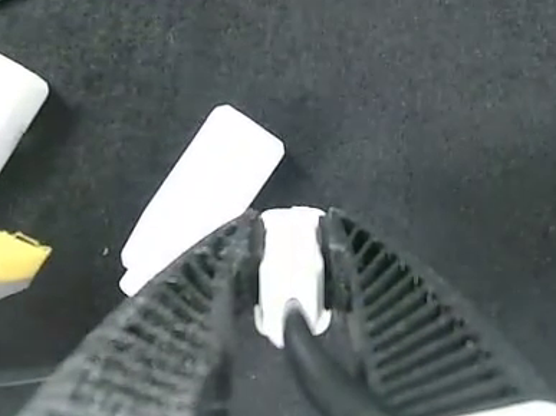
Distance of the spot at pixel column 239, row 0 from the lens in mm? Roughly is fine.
199
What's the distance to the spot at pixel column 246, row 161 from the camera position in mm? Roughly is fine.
170
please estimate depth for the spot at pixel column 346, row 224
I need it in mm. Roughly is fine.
131
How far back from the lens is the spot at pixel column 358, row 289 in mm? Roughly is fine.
109
